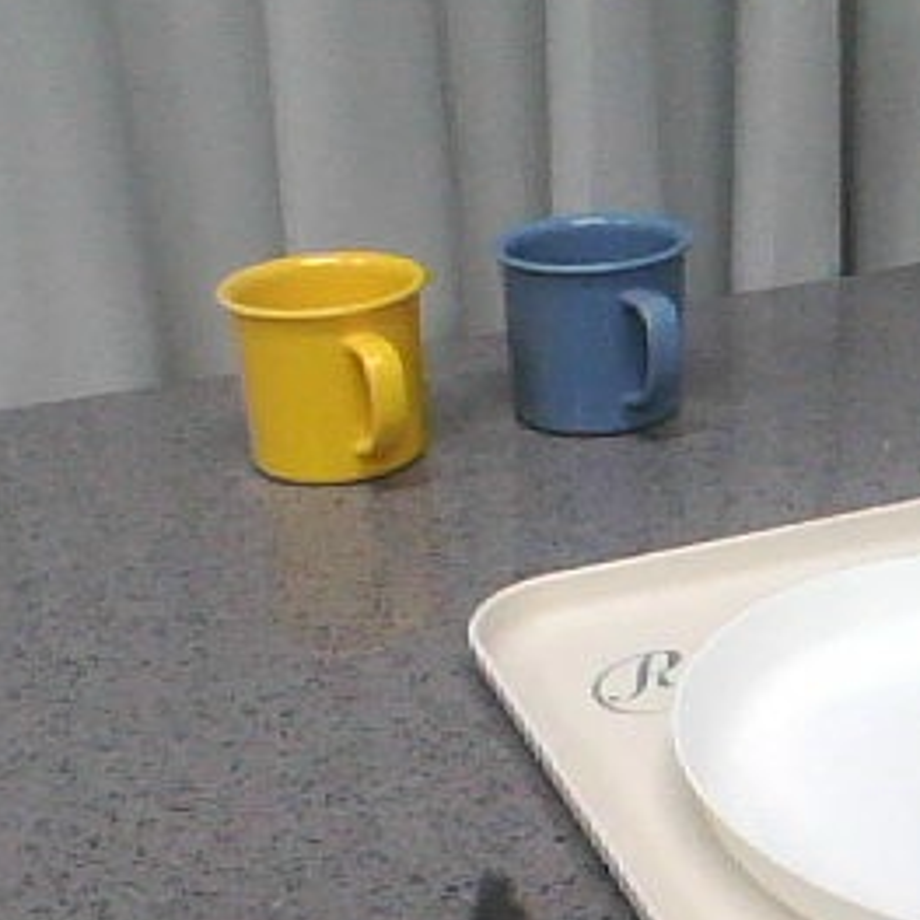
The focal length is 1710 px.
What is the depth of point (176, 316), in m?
0.755
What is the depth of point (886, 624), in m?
0.482
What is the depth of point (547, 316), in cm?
64.3
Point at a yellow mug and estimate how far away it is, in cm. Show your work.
Location: (323, 320)
Edges: (243, 365), (421, 365)
Size in the image = 421 - 243 = 178 px
Physical size ~ 6.6 cm
Depth = focal length * physical size / size in the image = 1710 * 6.6 / 178 = 63.4 cm
